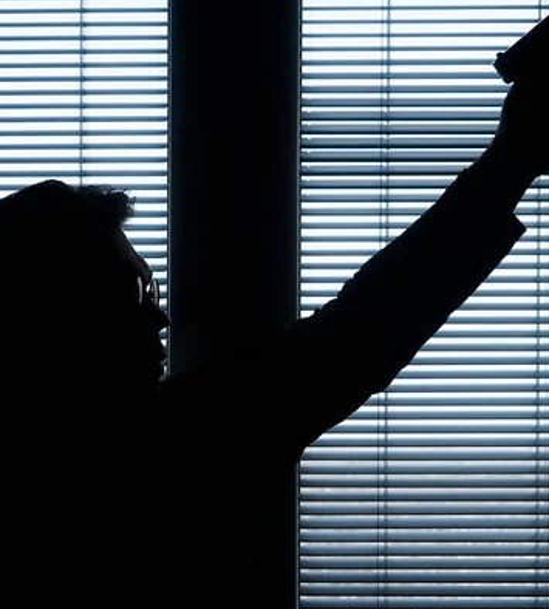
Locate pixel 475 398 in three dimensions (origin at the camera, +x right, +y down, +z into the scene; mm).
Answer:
(350, 164, 1308)

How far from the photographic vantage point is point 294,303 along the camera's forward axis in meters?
1.32

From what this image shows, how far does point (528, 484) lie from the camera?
4.21 feet

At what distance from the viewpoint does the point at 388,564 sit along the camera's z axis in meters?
1.27

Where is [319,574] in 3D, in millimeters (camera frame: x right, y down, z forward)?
(79, 472, 1278)

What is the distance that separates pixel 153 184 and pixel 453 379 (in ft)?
2.08

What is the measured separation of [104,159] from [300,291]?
42 cm

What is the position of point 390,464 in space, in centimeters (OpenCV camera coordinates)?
(20, 28, 130)

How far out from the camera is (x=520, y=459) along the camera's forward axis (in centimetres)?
130

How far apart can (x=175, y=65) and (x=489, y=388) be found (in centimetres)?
79

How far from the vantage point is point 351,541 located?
1.27 metres

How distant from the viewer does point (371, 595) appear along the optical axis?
4.14ft

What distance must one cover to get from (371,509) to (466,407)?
9.6 inches

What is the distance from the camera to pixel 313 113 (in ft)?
4.42

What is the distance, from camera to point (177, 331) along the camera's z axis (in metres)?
1.31

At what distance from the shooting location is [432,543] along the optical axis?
4.21ft

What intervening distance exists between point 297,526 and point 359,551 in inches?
4.5

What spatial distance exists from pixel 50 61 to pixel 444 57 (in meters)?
0.70
